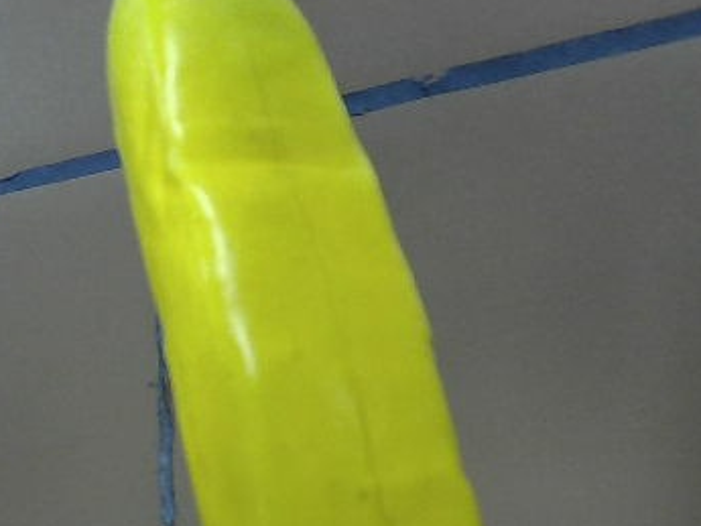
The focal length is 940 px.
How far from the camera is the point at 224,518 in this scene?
0.404 ft

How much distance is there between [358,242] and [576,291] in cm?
23.2

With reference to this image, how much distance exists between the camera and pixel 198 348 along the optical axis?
4.94 inches

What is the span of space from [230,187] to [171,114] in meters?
0.014

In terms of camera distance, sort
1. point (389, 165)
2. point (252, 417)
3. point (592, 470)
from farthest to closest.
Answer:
point (389, 165) > point (592, 470) > point (252, 417)

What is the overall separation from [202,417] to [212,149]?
3.7cm

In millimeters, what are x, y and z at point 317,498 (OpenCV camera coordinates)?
(-4, 30, 118)

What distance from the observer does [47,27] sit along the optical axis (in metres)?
0.475

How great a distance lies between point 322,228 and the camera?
13.0 centimetres

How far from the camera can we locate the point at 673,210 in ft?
1.117

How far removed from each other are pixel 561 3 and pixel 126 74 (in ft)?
0.868

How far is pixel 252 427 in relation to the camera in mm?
120

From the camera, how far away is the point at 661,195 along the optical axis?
0.343 metres

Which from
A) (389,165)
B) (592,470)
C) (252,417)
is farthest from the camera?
(389,165)

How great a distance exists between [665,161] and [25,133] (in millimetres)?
304

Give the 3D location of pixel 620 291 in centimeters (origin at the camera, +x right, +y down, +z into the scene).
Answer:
(9.5, 1.0, 34.3)

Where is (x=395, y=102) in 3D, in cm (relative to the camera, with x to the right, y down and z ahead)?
(1.8, -6.5, 39.0)

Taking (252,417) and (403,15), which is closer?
(252,417)

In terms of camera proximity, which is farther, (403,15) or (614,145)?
(403,15)

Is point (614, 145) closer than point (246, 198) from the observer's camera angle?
No

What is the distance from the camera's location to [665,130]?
34.6cm

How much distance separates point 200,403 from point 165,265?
2.0 cm

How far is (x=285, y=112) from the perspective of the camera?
13.6 cm
